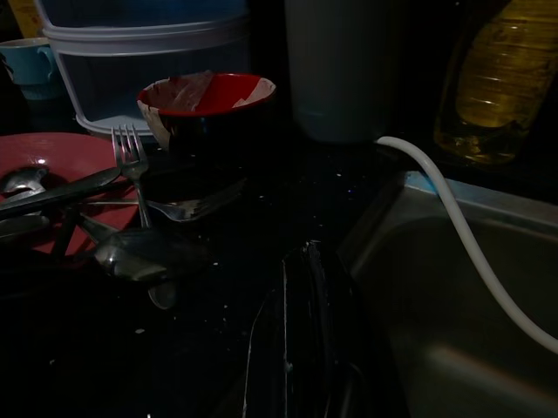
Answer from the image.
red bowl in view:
Y
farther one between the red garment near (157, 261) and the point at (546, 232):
Not in this picture
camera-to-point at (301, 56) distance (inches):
13.6
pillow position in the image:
Pillow not found
